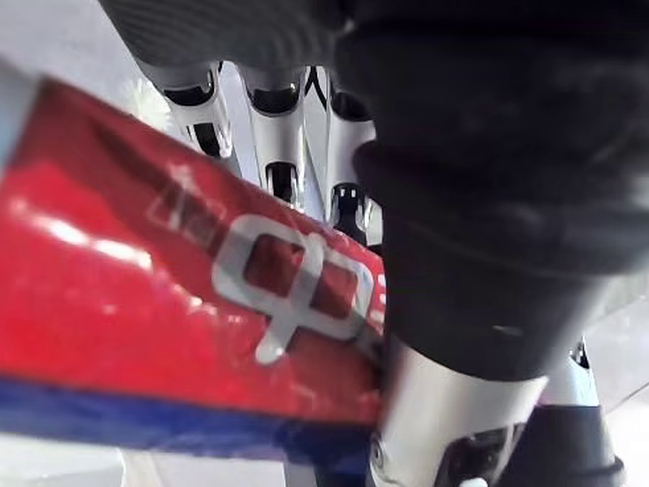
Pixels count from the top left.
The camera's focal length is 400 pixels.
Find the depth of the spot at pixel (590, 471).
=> Looks like 3.8 in.
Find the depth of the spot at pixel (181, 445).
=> Looks like 3.1 in.
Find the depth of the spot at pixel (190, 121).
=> Looks like 5.5 in.
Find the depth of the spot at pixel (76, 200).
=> Looks like 2.5 in.
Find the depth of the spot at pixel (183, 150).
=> Looks like 3.1 in.
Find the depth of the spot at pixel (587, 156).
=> Looks like 1.9 in.
